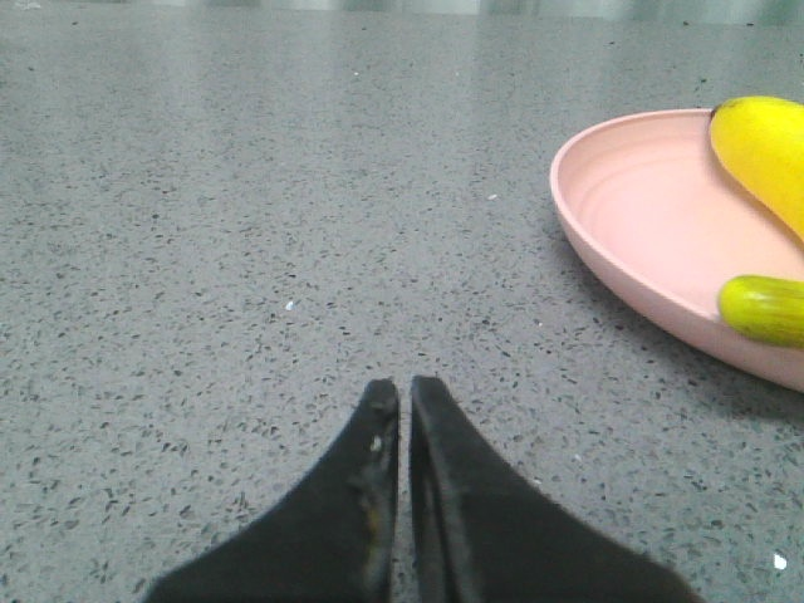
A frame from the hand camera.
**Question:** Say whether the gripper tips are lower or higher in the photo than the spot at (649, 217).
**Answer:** The gripper tips are lower in the photo.

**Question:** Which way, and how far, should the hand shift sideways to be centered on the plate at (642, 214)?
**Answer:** Looks like 10.8 centimeters right.

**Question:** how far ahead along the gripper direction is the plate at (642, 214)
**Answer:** Approximately 16.8 centimeters.

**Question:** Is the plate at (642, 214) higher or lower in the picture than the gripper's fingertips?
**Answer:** The plate at (642, 214) is higher in the picture.

